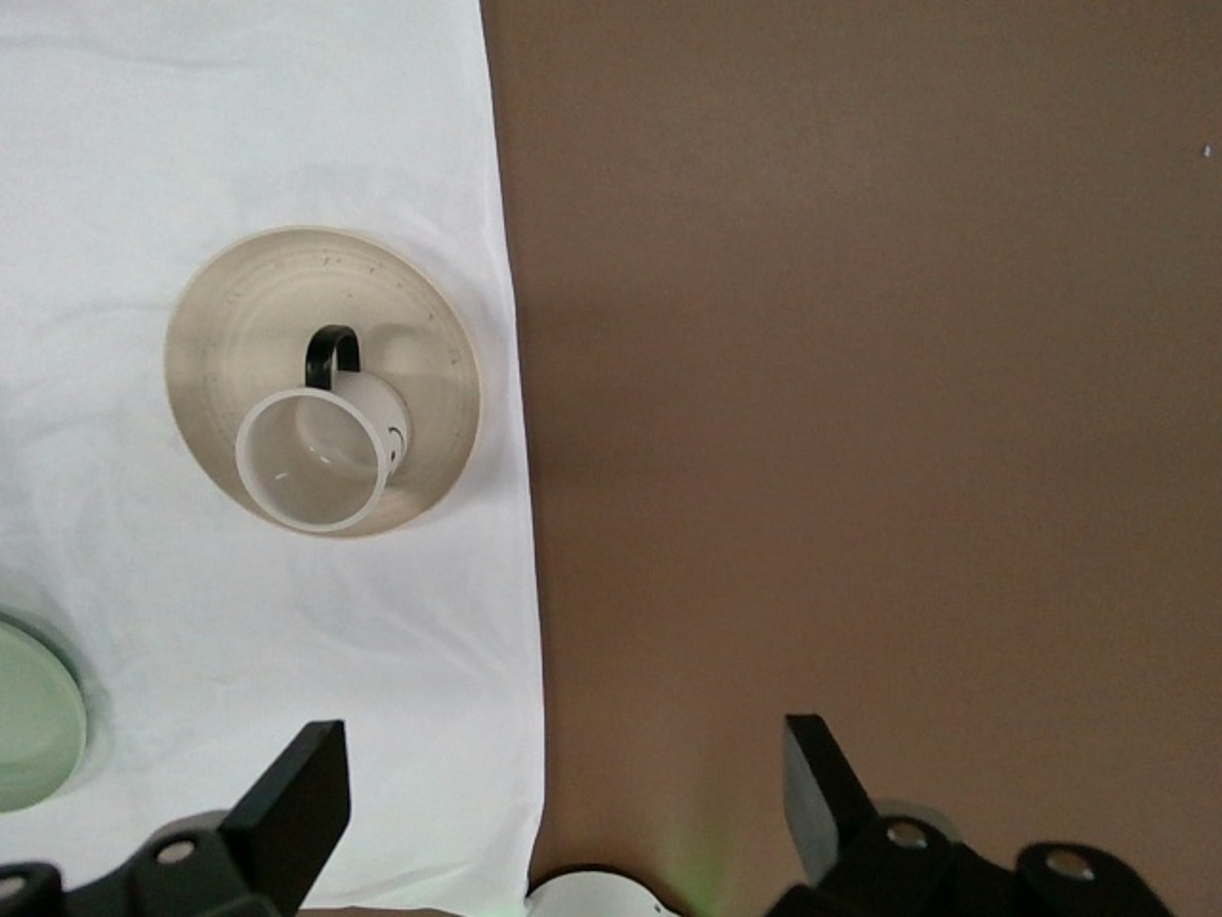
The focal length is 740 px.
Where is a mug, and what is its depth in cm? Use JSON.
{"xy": [319, 459], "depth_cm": 56.0}
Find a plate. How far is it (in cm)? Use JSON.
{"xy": [239, 314], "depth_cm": 52.5}
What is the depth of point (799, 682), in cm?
61.9
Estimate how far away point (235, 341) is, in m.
0.53
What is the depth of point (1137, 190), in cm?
49.7
